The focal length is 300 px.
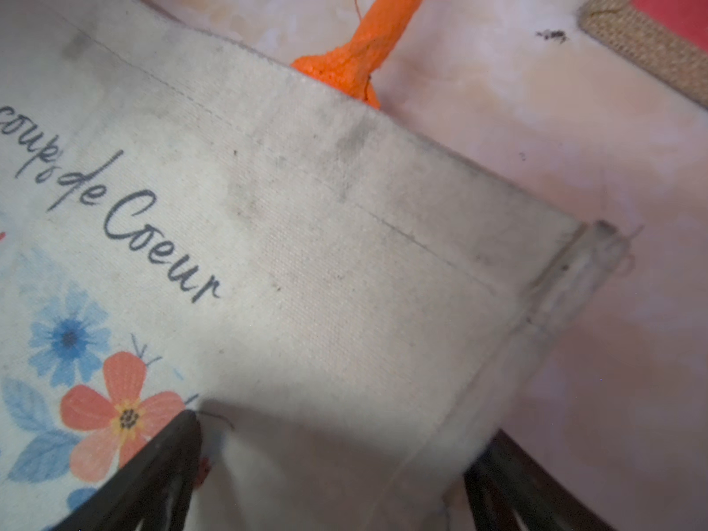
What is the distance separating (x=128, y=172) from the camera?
0.104 m

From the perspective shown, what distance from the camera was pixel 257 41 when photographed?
136 millimetres

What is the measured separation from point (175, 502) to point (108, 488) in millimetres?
24

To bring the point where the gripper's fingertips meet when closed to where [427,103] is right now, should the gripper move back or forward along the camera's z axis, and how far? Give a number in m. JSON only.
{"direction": "forward", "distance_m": 0.032}

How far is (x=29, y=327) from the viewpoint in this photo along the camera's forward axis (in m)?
0.100

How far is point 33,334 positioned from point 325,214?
0.378ft

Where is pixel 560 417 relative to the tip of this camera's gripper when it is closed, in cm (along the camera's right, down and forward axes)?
(7.3, -0.3, 0.7)

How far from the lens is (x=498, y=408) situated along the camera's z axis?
0.084 metres

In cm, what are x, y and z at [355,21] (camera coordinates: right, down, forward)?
(0.0, -10.9, 13.9)

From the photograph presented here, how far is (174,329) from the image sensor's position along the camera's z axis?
9.5 cm

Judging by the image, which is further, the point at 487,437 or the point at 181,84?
the point at 181,84

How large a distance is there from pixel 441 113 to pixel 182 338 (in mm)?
129

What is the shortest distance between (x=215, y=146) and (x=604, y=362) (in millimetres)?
148

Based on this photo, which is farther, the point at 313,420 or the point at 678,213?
the point at 678,213

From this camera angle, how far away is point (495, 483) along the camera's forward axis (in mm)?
85

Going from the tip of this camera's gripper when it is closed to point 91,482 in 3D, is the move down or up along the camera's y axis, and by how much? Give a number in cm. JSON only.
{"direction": "down", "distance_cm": 2.0}

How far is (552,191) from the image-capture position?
120mm

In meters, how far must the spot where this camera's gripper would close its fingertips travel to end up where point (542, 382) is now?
0.071

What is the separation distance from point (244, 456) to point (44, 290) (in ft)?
0.308

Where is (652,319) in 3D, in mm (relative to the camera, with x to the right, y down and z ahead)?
(99, 16, 110)

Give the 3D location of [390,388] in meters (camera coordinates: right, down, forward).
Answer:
(0.010, 0.033, 0.088)

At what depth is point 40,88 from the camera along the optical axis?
115 millimetres

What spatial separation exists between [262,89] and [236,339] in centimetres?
8.1

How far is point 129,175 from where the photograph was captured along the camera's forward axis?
0.340ft
